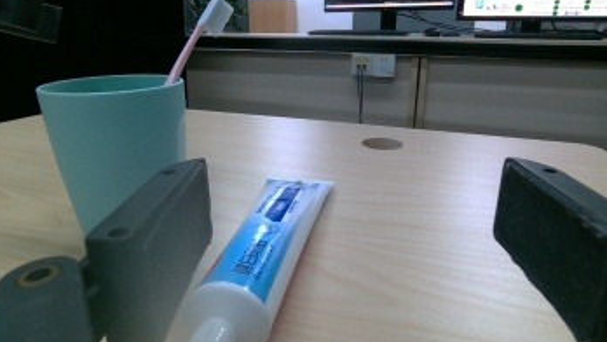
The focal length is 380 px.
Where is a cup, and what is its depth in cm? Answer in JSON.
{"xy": [114, 116], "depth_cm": 21.4}
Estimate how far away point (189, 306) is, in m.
0.156
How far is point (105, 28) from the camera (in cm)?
114.6
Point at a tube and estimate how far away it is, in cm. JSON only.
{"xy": [234, 299], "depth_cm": 15.0}
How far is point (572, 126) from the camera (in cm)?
133.1
